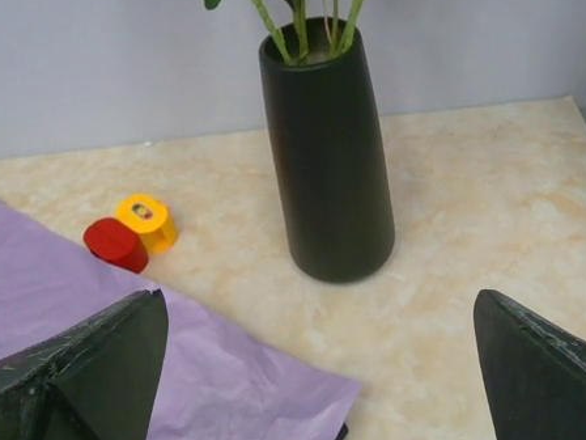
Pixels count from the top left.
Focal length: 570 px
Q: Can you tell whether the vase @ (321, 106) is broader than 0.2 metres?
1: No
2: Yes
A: 1
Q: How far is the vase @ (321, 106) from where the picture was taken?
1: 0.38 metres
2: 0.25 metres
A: 1
